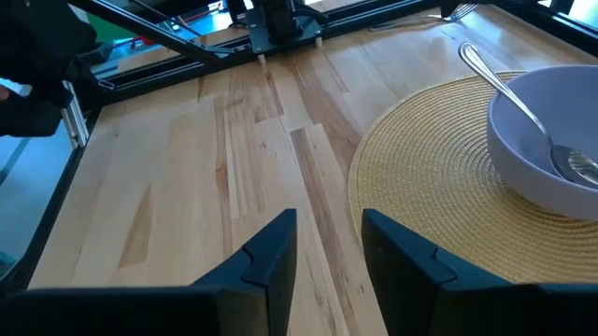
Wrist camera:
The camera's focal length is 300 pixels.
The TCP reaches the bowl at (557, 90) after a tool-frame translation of 9 inches right, 1 inch up and 8 inches forward.
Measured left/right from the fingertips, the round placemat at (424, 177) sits 4 inches right.
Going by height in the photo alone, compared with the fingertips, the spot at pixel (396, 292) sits lower.
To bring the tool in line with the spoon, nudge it right.
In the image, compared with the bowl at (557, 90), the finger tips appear lower.
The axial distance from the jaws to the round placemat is 7 inches.
